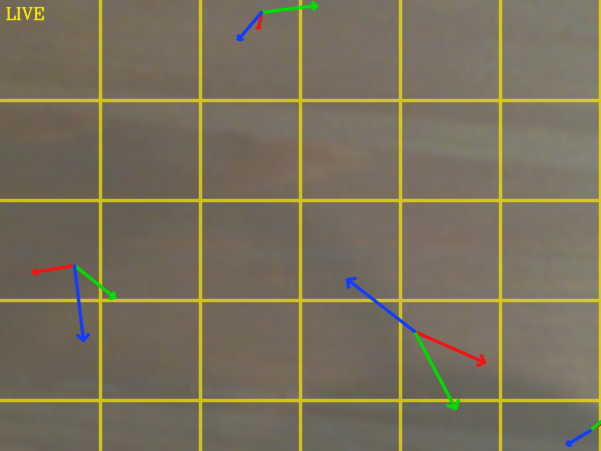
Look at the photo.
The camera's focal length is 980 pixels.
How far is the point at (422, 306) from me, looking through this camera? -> 15.4 centimetres
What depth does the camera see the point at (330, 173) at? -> 15.8 centimetres
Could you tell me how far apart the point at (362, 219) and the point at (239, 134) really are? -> 2.4 centimetres
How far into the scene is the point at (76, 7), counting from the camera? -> 16.1 centimetres
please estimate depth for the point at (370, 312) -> 15.4 centimetres
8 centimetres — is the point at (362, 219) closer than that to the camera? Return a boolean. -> false
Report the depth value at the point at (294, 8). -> 16.4 centimetres
